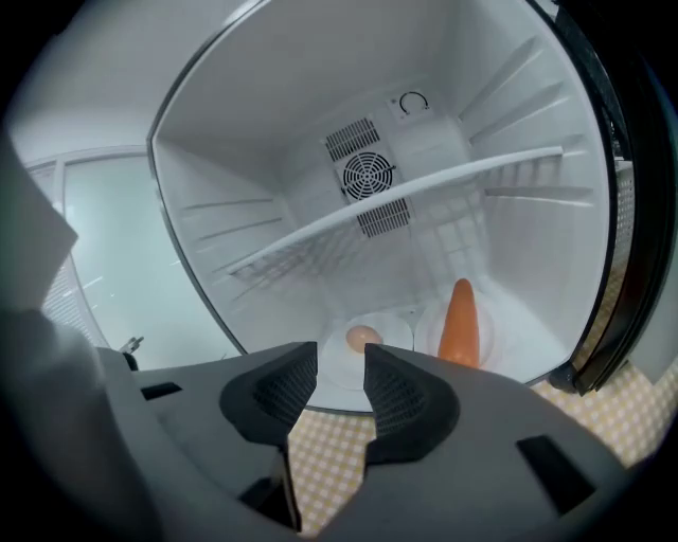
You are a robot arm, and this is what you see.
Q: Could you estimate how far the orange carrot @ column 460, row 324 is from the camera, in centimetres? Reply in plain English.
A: From the viewpoint of this photo, the orange carrot @ column 460, row 324 is 15.9 centimetres away.
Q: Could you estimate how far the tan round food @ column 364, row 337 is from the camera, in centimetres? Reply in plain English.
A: From the viewpoint of this photo, the tan round food @ column 364, row 337 is 23.9 centimetres away.
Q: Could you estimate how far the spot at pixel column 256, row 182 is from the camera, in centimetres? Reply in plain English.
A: From the viewpoint of this photo, the spot at pixel column 256, row 182 is 24.1 centimetres away.
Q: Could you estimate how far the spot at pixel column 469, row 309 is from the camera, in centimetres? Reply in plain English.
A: From the viewpoint of this photo, the spot at pixel column 469, row 309 is 17.5 centimetres away.
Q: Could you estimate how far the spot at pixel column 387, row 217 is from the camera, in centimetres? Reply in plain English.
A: From the viewpoint of this photo, the spot at pixel column 387, row 217 is 26.2 centimetres away.
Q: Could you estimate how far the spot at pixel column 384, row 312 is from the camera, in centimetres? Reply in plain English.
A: From the viewpoint of this photo, the spot at pixel column 384, row 312 is 29.5 centimetres away.
